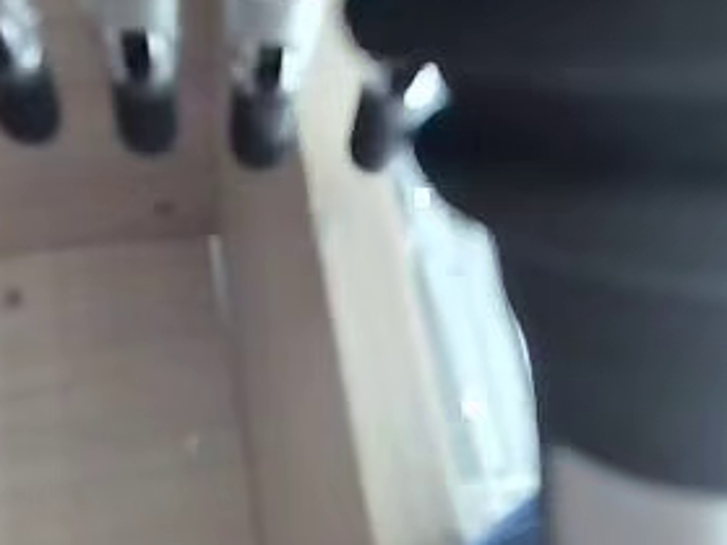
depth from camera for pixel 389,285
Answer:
About 152 millimeters.
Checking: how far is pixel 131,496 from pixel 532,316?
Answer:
Close to 398 millimeters.
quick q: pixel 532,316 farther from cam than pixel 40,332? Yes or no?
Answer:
no
